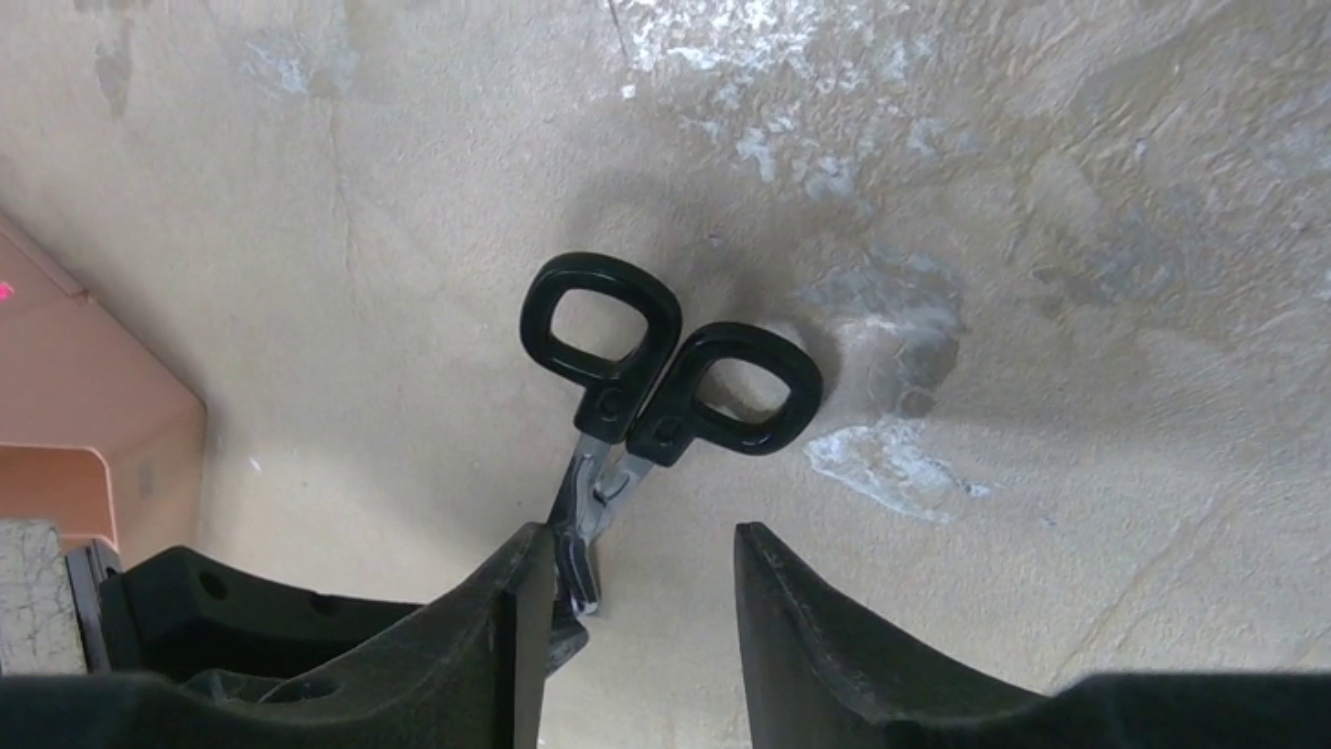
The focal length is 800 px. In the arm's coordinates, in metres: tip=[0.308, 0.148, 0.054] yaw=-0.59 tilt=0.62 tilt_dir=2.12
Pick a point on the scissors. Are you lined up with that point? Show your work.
Scissors: pixel (639, 407)
Where the gripper would land if it went straight down: (732, 440)
Gap right in the image ≈ -0.020 m
Gap up in the image ≈ 0.003 m
Image right, in the arm's axes = (cos(yaw), sin(yaw)) = (cos(-0.59), sin(-0.59)) = (0.831, -0.556)
Image up, in the arm's axes = (-sin(yaw), cos(yaw)) = (0.556, 0.831)
Move = gap right · image right + gap up · image up = -0.020 · (0.831, -0.556) + 0.003 · (0.556, 0.831) = (-0.015, 0.014) m
Goal = tip + move = (0.308, 0.148) + (-0.015, 0.014) = (0.293, 0.162) m
Distance to move = √((-0.015)² + 0.014²) = 0.021 m
Lined up (within 0.02 m)? 0.021 ≥ 0.02, so no
